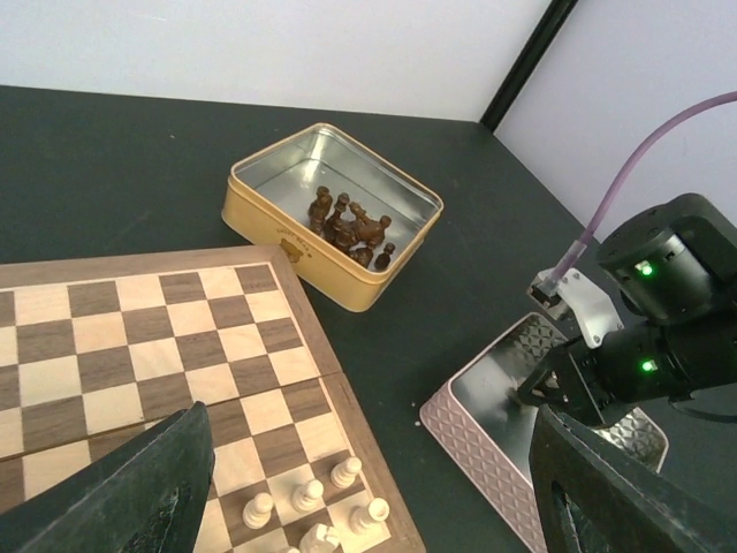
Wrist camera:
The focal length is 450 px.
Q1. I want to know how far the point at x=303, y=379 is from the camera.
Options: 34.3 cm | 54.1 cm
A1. 34.3 cm

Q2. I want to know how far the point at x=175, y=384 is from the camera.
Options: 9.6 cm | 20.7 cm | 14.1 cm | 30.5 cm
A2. 30.5 cm

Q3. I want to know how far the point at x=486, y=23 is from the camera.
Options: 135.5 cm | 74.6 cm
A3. 74.6 cm

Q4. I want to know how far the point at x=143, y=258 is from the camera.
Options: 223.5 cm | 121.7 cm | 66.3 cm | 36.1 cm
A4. 36.1 cm

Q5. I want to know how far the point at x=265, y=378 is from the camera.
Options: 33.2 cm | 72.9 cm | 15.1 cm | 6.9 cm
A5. 33.2 cm

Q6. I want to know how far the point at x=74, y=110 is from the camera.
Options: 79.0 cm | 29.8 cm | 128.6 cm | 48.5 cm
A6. 48.5 cm

